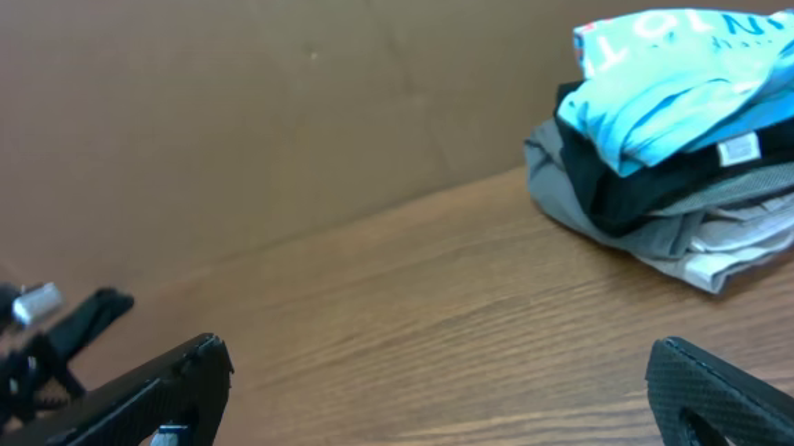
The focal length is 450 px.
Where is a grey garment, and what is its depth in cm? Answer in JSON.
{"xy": [660, 239], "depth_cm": 34.4}
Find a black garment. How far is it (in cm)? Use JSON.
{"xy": [617, 198], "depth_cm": 34.9}
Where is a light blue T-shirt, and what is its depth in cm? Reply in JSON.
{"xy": [700, 75], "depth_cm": 33.9}
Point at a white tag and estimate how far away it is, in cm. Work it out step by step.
Position in the image: (740, 148)
Edge pixels: (720, 154), (759, 144)
Size in pixels = sqrt((759 - 720)^2 + (154 - 144)^2) = 40 px
Actual size: about 2.7 cm
Distance = focal length * actual size / size in pixels = 450 * 2.7 / 40 = 30.4 cm
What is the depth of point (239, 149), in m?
0.66
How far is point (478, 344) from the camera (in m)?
0.39
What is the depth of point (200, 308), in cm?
64.9
